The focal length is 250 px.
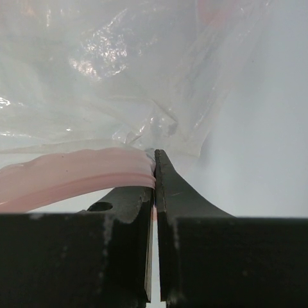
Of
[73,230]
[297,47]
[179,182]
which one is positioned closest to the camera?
[73,230]

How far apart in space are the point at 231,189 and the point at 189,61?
0.121 m

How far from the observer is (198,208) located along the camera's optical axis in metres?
0.072

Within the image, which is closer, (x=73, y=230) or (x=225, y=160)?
(x=73, y=230)

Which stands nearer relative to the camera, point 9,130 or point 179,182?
point 179,182

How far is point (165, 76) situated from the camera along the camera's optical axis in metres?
0.198

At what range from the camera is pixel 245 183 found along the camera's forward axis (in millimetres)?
225

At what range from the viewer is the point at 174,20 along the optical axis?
184 mm

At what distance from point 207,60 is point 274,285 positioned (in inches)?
7.35

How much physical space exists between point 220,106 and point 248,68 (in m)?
0.036

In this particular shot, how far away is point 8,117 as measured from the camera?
0.192 meters

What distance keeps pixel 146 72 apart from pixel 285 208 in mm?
173

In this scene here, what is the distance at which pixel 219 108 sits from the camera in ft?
0.667

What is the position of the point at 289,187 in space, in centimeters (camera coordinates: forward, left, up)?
(21.6, -11.9, -2.9)

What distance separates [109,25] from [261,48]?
117 mm

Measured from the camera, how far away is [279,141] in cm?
20.4

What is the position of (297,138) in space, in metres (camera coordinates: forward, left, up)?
(0.200, -0.117, 0.013)

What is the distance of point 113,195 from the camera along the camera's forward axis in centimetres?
9.0

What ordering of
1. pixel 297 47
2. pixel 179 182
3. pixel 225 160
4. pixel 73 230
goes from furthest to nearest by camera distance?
pixel 225 160 → pixel 297 47 → pixel 179 182 → pixel 73 230

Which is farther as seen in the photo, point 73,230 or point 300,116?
point 300,116

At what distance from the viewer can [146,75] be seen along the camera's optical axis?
0.655ft

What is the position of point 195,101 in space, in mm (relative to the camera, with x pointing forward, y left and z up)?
(201, -34, 44)

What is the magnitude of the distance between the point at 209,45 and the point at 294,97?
0.078m
